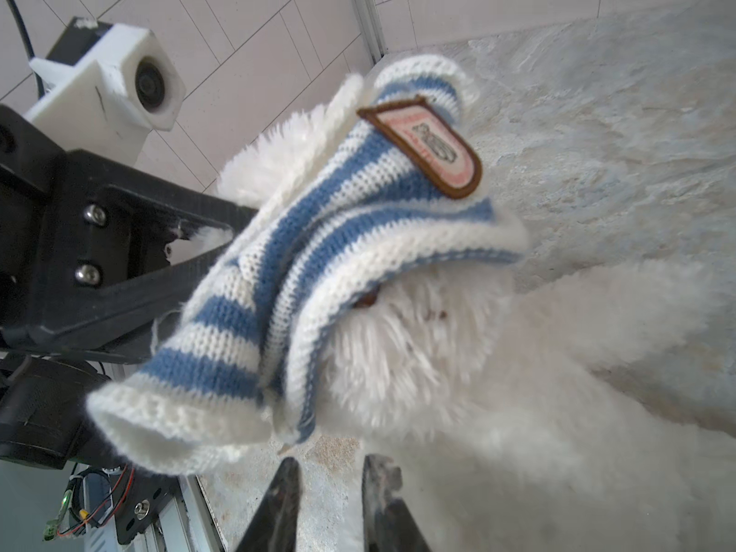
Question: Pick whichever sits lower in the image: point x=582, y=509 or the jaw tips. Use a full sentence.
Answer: Point x=582, y=509 is lower in the image.

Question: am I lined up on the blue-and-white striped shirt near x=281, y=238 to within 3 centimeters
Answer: Nope

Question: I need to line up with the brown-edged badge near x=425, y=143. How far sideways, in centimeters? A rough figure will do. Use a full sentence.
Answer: With respect to the gripper tips, the lateral displacement of the brown-edged badge near x=425, y=143 is 3 centimeters right.

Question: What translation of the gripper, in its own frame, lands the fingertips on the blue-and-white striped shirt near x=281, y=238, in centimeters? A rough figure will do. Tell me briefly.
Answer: It's 1 centimeter left, 7 centimeters up and 1 centimeter forward.

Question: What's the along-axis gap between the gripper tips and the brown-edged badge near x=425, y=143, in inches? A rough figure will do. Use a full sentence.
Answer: Looking down the gripper's axis, the fingertips are behind the brown-edged badge near x=425, y=143 by 1 inch.

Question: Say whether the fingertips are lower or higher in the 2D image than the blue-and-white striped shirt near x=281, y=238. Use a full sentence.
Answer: In the 2D image, the fingertips appear lower than the blue-and-white striped shirt near x=281, y=238.

